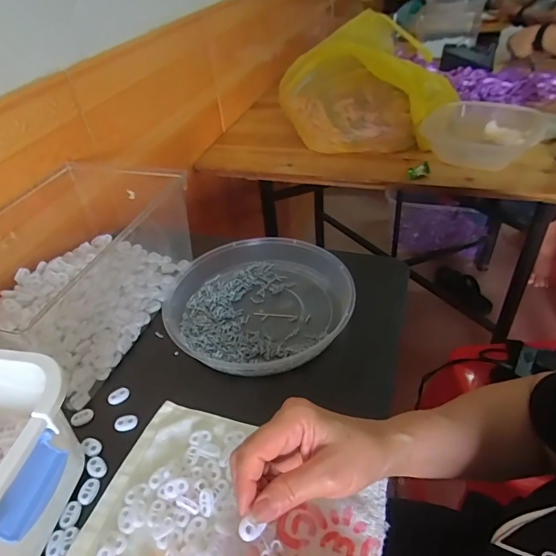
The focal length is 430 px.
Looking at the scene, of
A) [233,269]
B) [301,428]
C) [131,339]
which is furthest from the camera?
[233,269]

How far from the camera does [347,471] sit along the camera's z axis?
11.59 inches

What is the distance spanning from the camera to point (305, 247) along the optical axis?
61.9 cm

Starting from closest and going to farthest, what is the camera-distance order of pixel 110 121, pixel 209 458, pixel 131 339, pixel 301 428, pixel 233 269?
pixel 301 428 < pixel 209 458 < pixel 131 339 < pixel 233 269 < pixel 110 121

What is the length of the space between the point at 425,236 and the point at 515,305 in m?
0.749

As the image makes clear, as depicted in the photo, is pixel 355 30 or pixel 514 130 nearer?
pixel 514 130

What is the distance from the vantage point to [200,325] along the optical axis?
542 mm

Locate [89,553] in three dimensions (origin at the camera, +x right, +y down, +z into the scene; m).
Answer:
(-0.155, 0.227, 0.353)

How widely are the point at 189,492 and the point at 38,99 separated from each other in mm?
540

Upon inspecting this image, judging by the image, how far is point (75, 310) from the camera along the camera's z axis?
53.1cm

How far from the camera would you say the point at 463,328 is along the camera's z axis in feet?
5.148

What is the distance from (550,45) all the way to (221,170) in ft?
3.722

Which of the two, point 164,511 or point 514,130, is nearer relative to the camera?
point 164,511

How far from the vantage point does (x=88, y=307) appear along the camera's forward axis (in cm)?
54.1

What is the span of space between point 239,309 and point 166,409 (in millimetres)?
164

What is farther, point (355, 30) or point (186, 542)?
point (355, 30)

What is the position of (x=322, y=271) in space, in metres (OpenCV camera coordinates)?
(0.062, -0.009, 0.606)

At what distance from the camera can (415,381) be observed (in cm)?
119.5

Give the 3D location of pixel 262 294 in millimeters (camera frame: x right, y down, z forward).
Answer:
(-21, 23, 589)

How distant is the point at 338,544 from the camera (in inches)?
13.59

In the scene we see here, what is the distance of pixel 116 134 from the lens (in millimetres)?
736

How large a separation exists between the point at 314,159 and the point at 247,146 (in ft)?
0.645

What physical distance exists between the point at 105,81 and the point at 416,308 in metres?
1.280
